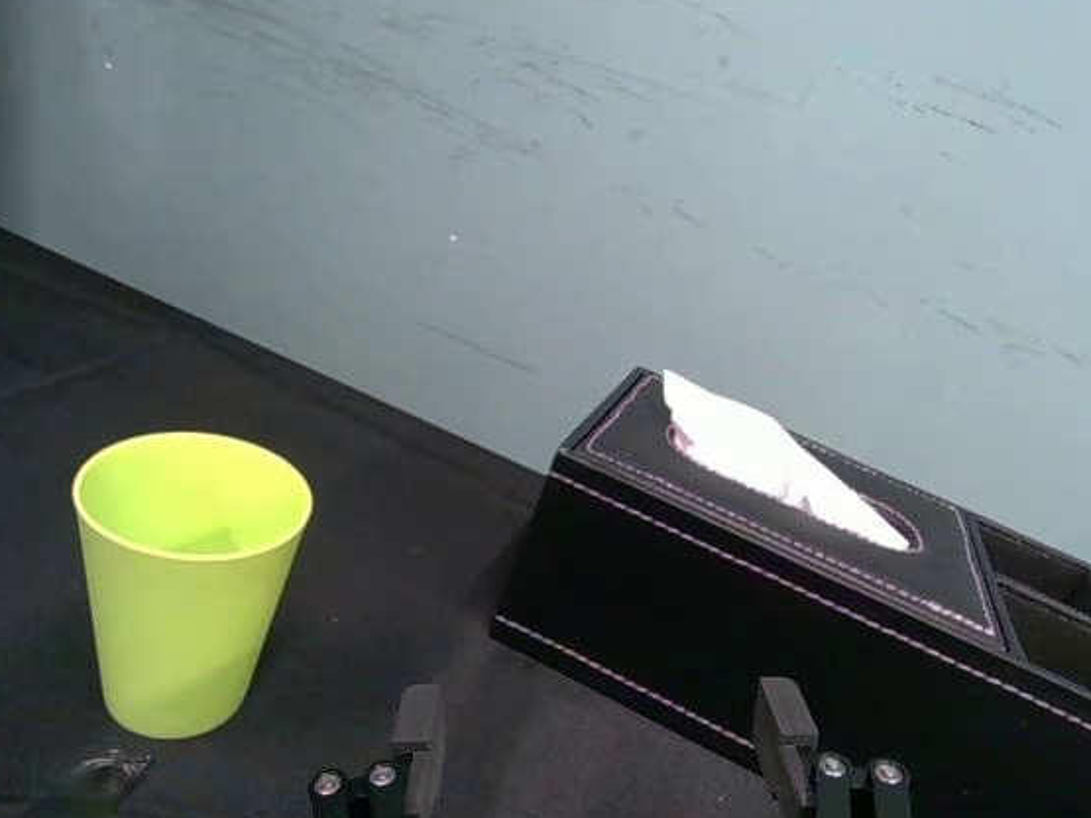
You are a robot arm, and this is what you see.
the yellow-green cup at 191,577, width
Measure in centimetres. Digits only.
5.6
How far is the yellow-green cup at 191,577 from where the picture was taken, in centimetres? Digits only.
20.4
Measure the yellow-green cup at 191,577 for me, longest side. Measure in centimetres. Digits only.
9.6
